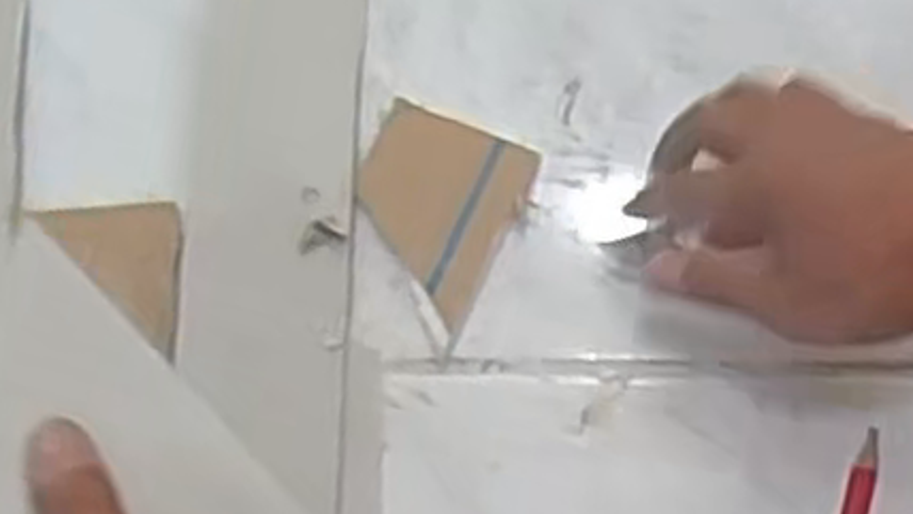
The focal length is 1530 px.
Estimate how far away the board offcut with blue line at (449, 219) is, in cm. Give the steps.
Opposite edges: (535, 151), (447, 339)
Actual size: about 9.2 cm
Apparent size = sqrt((535 - 447)^2 + (339 - 151)^2) = 208 px
Distance = focal length * actual size / apparent size = 1530 * 9.2 / 208 = 67.7 cm
